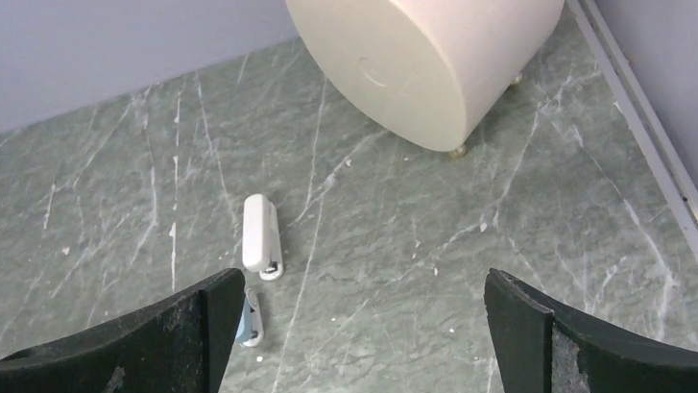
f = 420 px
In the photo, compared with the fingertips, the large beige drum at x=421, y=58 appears higher.
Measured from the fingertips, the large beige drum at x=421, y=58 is 0.26 meters away.
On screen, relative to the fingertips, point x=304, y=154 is higher.
